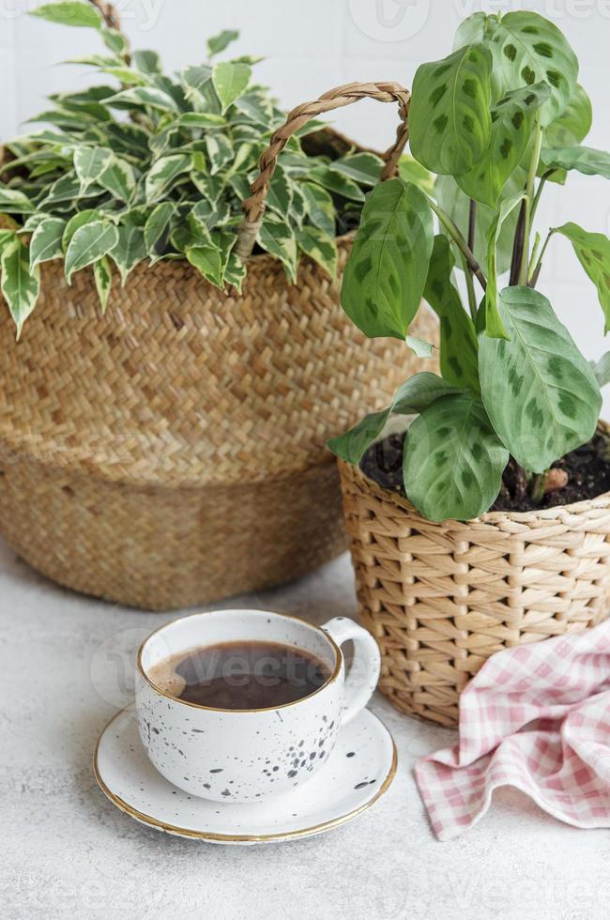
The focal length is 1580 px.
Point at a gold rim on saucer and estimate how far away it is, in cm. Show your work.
Position in the image: (239, 835)
Opposite edges: (101, 790), (369, 807)
Span in pixels = √((369 - 101)² + (807 - 790)²) = 269 px
Real span ≈ 13.1 cm
Distance from the camera = focal length × real span / span in pixels = 1580 × 13.1 / 269 = 76.9 cm
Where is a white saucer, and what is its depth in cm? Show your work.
Position in the image: (262, 820)
Opposite edges: (101, 789), (391, 780)
Span in pixels = √((391 - 101)² + (789 - 780)²) = 290 px
Real span ≈ 14.7 cm
Distance from the camera = focal length × real span / span in pixels = 1580 × 14.7 / 290 = 80.1 cm
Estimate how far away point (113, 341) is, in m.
0.923
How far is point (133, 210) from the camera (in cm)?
95.2
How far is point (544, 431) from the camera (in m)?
0.770
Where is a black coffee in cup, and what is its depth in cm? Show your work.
Position in the image: (241, 676)
Opposite edges: (151, 678), (327, 674)
Span in pixels = √((327 - 151)² + (678 - 674)²) = 176 px
Real span ≈ 9.0 cm
Distance from the camera = focal length × real span / span in pixels = 1580 × 9.0 / 176 = 80.8 cm
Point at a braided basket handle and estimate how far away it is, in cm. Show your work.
Position in the image: (303, 119)
Opposite edges: (236, 247), (399, 84)
Span in pixels = √((399 - 236)² + (247 - 84)²) = 231 px
Real span ≈ 12.0 cm
Distance from the camera = focal length × real span / span in pixels = 1580 × 12.0 / 231 = 82.1 cm
